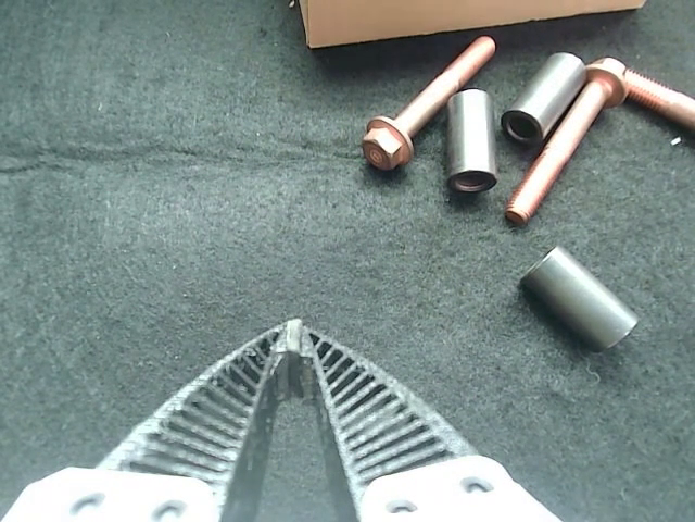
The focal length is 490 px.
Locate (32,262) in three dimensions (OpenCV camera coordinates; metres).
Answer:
(-0.097, 0.003, 0.157)

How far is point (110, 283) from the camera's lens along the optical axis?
157mm

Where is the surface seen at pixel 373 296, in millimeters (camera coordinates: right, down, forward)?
(12, 14, 161)

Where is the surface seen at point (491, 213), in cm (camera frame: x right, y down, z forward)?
(5.4, -1.4, 17.4)

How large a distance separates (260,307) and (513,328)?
0.270 feet

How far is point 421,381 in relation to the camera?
0.154m

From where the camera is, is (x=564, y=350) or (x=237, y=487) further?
(x=564, y=350)

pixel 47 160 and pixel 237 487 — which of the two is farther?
pixel 47 160

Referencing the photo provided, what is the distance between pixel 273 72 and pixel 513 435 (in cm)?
15.0

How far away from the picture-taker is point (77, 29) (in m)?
0.192

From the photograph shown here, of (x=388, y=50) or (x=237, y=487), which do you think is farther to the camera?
(x=388, y=50)

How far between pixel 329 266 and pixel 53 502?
10.4 cm

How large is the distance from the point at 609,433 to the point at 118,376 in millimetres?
151

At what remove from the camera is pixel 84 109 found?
7.06 inches

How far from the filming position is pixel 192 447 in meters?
0.090

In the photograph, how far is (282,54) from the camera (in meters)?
0.190

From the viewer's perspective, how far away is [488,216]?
174mm

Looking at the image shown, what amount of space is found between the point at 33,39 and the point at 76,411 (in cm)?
14.3

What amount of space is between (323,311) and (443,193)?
0.061 m

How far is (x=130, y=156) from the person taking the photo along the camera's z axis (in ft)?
0.563

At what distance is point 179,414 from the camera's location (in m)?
0.097
